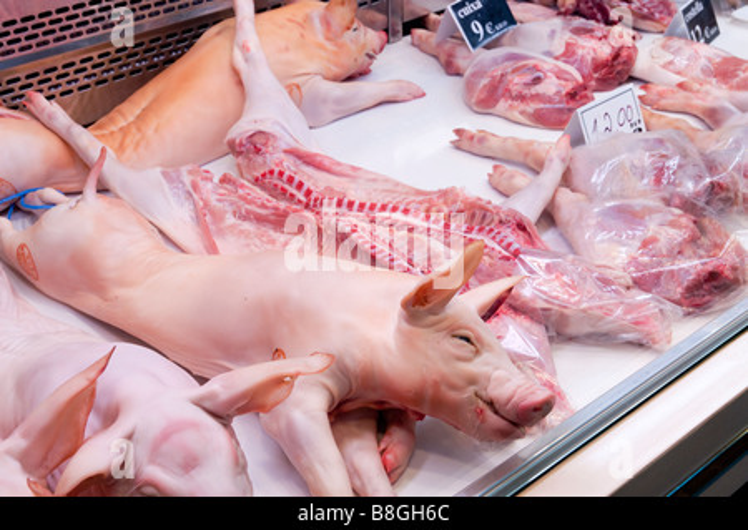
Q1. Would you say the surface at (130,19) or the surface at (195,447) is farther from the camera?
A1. the surface at (130,19)

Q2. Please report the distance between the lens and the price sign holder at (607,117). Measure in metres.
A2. 1.62 m

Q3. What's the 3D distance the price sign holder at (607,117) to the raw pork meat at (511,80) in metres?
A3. 0.19 m

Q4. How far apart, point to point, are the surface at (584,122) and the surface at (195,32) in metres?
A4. 0.54 m

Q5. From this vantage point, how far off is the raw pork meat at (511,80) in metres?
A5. 1.76 m

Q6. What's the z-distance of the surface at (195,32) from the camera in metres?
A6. 1.69 m

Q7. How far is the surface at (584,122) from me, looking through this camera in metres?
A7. 1.59 m

